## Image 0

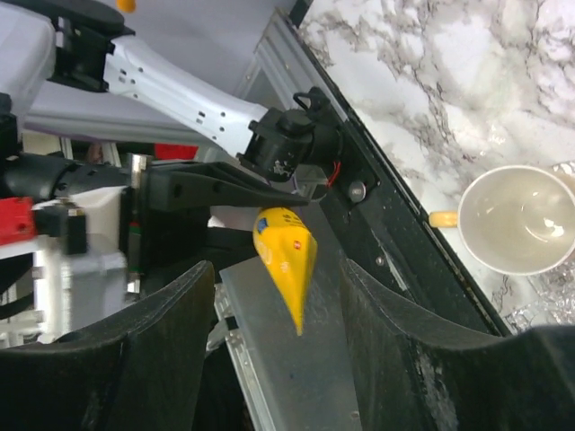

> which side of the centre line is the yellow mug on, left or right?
right
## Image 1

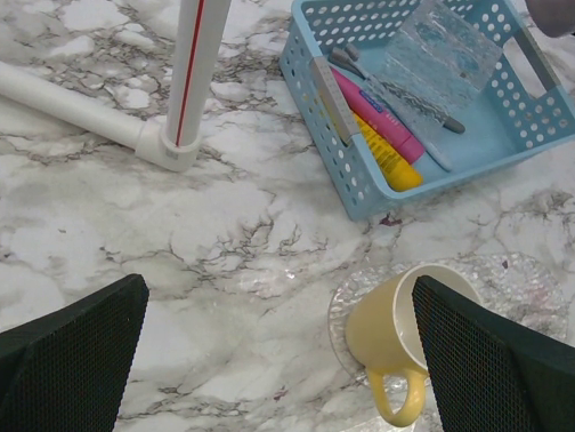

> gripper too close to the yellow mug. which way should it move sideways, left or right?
left
